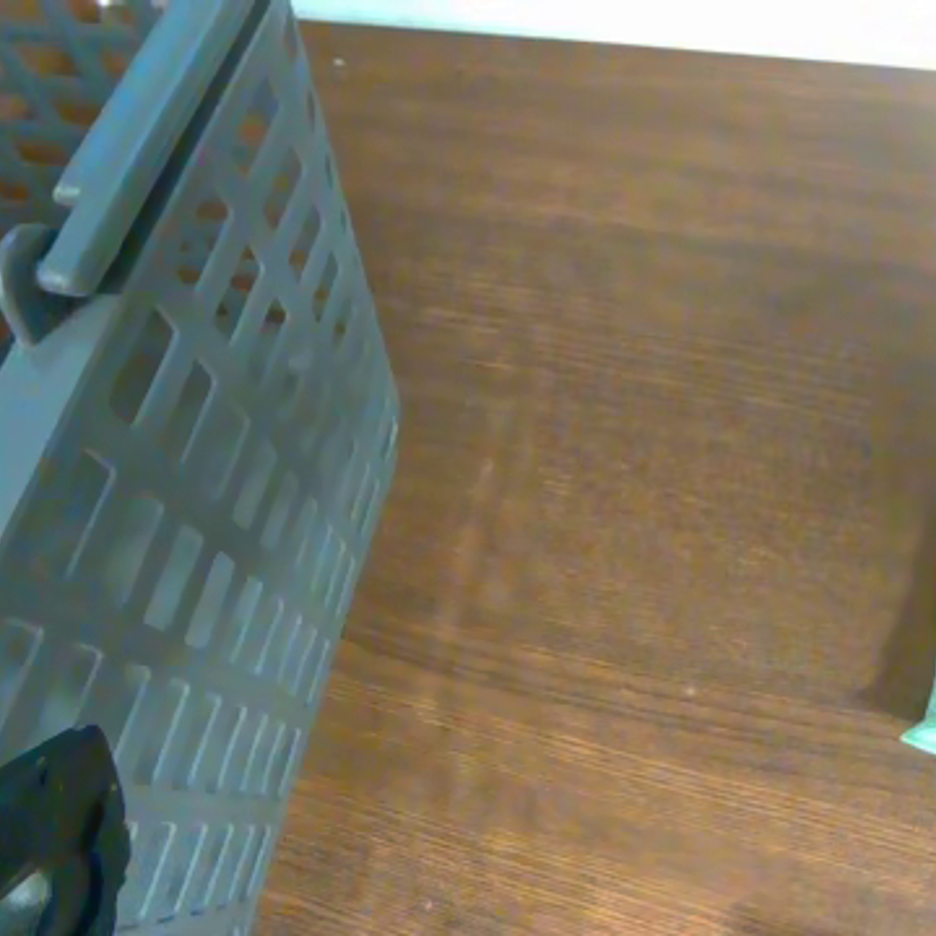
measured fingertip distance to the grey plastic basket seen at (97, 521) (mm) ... 131
